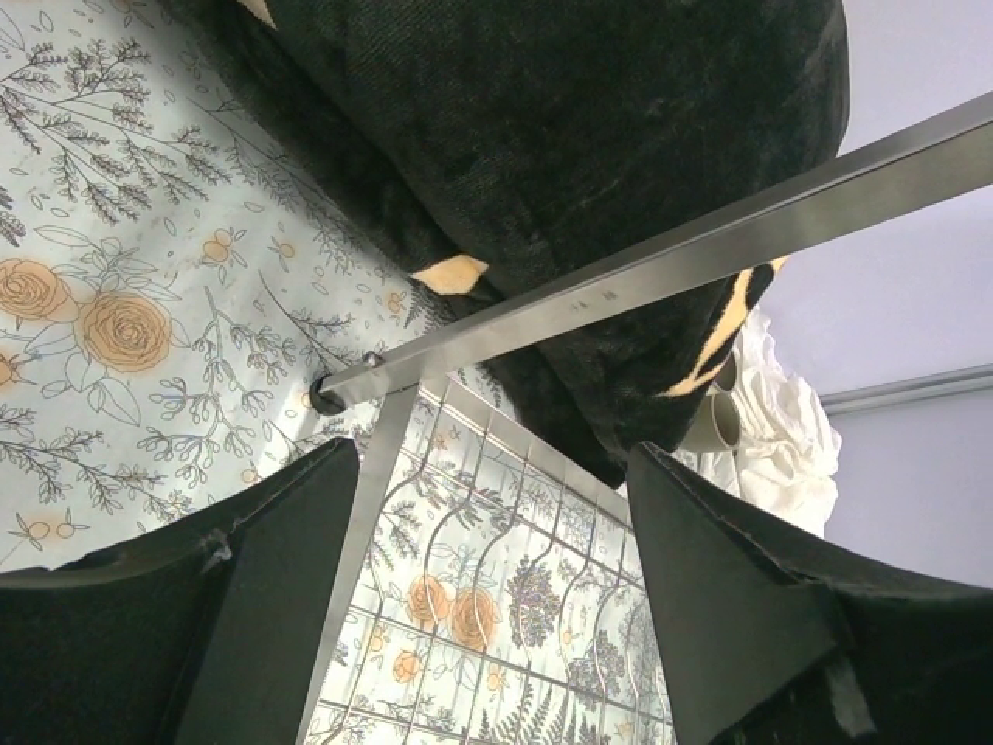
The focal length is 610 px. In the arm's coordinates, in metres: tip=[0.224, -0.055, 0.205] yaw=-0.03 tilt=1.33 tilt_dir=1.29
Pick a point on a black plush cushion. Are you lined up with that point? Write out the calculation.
Black plush cushion: at (532, 138)
Spot straight below the gripper: (189, 523)
Gap right in the picture ≈ 0.077 m
Gap up in the picture ≈ 0.177 m
Picture right, in the arm's axes = (cos(yaw), sin(yaw)) = (cos(-0.03), sin(-0.03)) = (1.000, -0.030)
Picture up, in the arm's axes = (-sin(yaw), cos(yaw)) = (0.030, 1.000)
Move = gap right × picture right + gap up × picture up = 0.077 × (1.000, -0.030) + 0.177 × (0.030, 1.000) = (0.082, 0.175) m
Goal = tip + move = (0.224, -0.055) + (0.082, 0.175) = (0.306, 0.120) m
Length of the move = √(0.082² + 0.175²) = 0.193 m
Lined up (within 0.02 m)? 0.193 ≥ 0.02, so no
